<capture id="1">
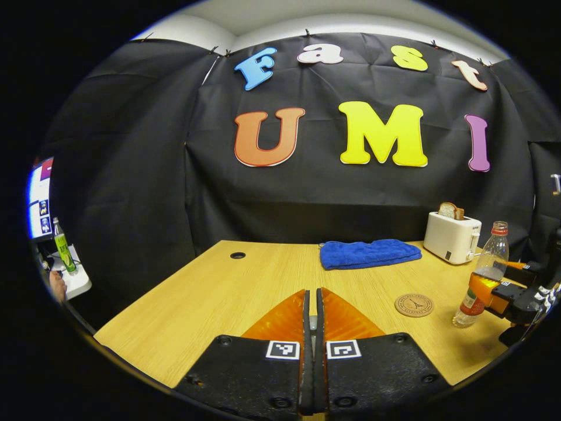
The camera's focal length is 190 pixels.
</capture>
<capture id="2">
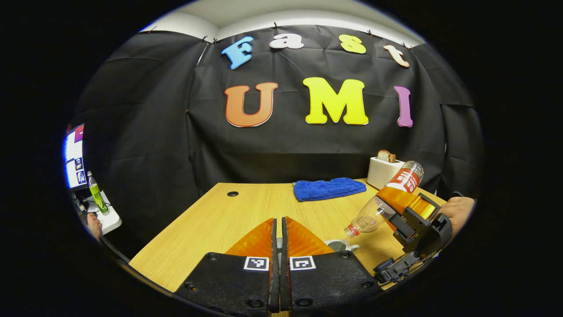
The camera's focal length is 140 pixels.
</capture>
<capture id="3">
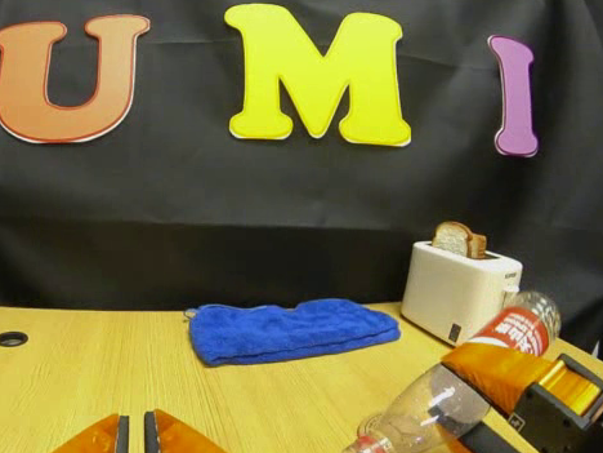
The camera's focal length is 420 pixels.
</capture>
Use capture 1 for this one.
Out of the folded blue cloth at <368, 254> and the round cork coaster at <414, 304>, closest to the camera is the round cork coaster.
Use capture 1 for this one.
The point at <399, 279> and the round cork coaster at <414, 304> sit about 121 millimeters from each other.
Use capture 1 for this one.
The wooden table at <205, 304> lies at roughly 325 millimeters from the camera.
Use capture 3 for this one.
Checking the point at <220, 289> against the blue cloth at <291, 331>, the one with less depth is the blue cloth at <291, 331>.
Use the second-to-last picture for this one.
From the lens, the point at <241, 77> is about 665 millimeters away.
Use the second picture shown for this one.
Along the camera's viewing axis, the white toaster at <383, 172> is 506 millimeters out.
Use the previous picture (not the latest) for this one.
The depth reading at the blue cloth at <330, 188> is 565 millimeters.
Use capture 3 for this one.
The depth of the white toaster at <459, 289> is 628 millimeters.
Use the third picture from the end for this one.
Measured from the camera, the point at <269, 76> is 675 millimeters away.
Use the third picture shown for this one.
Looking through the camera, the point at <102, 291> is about 639 millimeters away.
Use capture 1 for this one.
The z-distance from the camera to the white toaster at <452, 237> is 374 millimeters.
